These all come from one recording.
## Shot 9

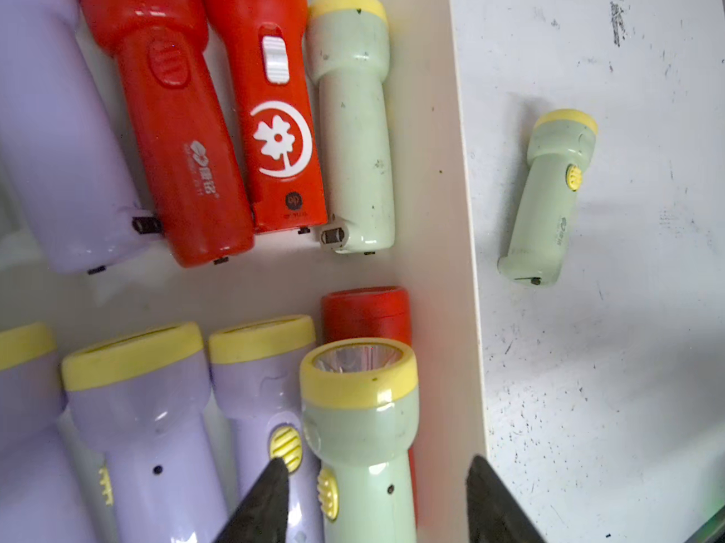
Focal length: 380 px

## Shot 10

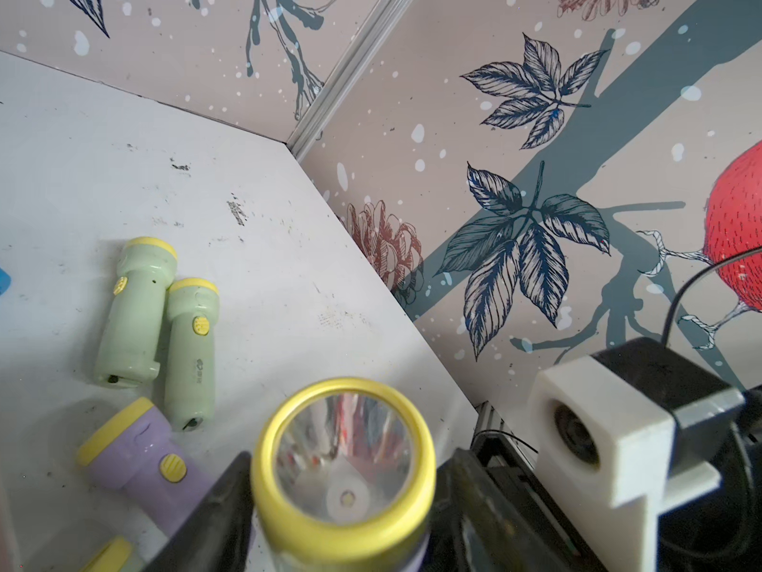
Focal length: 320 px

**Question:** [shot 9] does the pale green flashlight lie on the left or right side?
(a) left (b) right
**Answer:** b

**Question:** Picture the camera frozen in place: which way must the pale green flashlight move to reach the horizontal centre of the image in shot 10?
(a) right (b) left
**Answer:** a

